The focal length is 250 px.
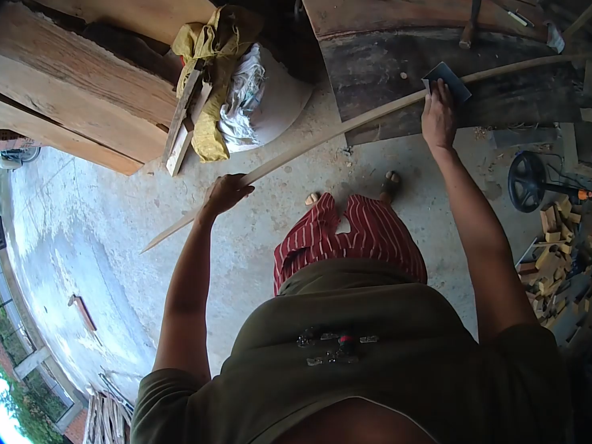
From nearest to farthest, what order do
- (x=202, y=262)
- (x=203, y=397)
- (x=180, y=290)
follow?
(x=203, y=397)
(x=180, y=290)
(x=202, y=262)

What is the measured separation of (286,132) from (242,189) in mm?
798

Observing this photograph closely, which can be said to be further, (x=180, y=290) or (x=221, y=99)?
(x=221, y=99)

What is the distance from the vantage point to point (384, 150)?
1158mm

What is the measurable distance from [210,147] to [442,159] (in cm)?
83.1

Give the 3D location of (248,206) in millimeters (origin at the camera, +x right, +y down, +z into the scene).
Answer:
(-263, -87, 1337)

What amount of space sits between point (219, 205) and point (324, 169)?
0.85 metres

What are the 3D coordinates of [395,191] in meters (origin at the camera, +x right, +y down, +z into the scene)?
(0.505, -0.159, 1.183)

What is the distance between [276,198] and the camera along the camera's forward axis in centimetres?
132.0

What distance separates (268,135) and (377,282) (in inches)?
33.34

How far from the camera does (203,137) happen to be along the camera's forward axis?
857 mm

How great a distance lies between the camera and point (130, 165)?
1341mm

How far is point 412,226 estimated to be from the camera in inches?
48.09

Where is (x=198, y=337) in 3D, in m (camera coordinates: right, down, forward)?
(-0.143, 0.166, 0.309)

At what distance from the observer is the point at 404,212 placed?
1.20m

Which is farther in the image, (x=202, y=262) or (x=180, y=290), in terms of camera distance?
(x=202, y=262)

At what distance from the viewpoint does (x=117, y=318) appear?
1754mm

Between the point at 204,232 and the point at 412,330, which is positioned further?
the point at 204,232

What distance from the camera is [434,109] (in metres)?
0.38

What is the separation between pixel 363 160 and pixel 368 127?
74.1 centimetres

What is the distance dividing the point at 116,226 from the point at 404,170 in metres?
2.02

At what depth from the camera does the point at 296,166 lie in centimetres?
126.1

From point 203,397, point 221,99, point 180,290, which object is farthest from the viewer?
point 221,99
